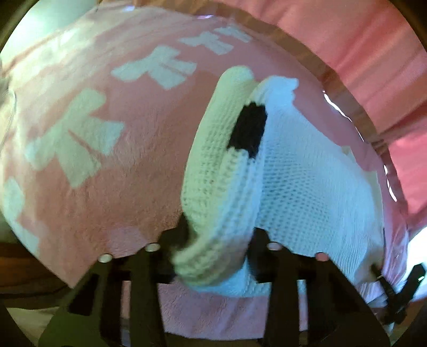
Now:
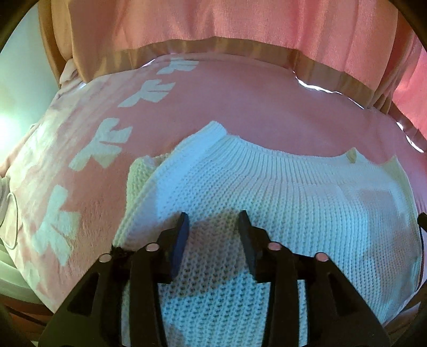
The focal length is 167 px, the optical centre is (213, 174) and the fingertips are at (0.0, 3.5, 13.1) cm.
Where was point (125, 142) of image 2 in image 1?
[190, 74]
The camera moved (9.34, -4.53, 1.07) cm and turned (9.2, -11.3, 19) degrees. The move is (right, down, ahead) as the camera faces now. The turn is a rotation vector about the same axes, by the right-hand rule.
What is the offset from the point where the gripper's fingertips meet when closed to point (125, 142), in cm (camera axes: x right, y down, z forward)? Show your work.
Match in image 1: (190, 74)
Lens distortion: noticeable, but triangulation still works here
Without the rotation = (190, 74) rotated by (-9.2, 11.3, -19) degrees = (199, 115)
Parallax in x = 199 - 125 = 74 px
Pixels from centre = 199 - 213 = -14 px
Depth = (focal length × move right - pixels from centre × move ahead) / parallax = (167 × 9.34 - (-14) × 1.07) / 74 = (1559.78 - (-14.98)) / 74 = 1574.76 / 74 = 21.3 cm
Right of the camera ≈ -12.6 cm
Down from the camera ≈ -4.6 cm
Offset = (right, down, depth) - fingertips = (-12.6, -4.6, 21.3) - (0.0, 3.5, 13.1) = (-12.6, -8.1, 8.2) cm
Between the fingers? no
